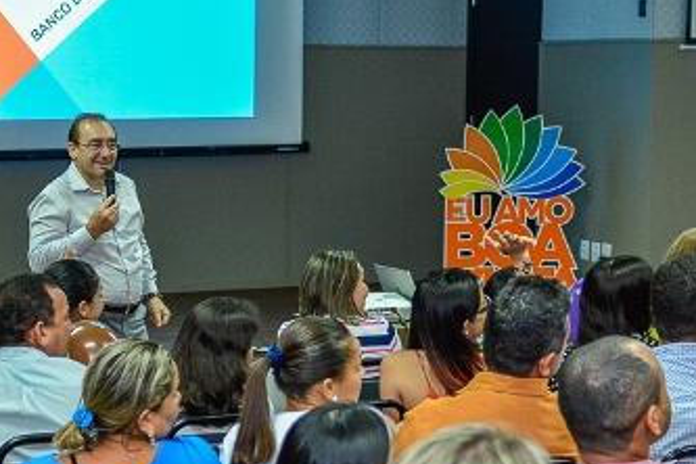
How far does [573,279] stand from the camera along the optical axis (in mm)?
9232

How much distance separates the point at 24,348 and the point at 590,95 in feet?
20.3

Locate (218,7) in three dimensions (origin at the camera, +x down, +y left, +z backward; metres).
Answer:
(-1.34, 0.77, -10.29)

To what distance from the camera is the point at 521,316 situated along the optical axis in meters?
4.13

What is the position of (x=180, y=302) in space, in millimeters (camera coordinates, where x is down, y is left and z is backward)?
(435, 1040, -10679)

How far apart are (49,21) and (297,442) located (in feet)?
24.1

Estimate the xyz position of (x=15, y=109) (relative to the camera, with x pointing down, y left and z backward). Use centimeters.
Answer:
(-70, 189, -975)

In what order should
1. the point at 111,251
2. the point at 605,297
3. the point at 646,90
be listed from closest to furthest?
1. the point at 605,297
2. the point at 111,251
3. the point at 646,90

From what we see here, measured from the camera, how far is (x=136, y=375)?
11.7 ft

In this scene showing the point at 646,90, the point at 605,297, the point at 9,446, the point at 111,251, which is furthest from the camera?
the point at 646,90

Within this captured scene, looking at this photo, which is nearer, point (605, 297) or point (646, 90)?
point (605, 297)

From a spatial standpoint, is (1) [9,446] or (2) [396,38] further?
(2) [396,38]

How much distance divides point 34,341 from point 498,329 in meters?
1.46

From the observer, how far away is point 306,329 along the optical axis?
412cm

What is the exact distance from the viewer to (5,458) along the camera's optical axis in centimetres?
437

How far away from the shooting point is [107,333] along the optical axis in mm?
5618

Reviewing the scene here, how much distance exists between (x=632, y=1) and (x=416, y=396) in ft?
18.1

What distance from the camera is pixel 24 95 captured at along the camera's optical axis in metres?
9.77

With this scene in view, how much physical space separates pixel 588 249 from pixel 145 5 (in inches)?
118

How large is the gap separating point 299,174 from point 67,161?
1685mm

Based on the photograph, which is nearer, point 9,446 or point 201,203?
point 9,446

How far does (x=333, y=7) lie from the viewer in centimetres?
1104

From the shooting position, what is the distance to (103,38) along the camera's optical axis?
1000cm
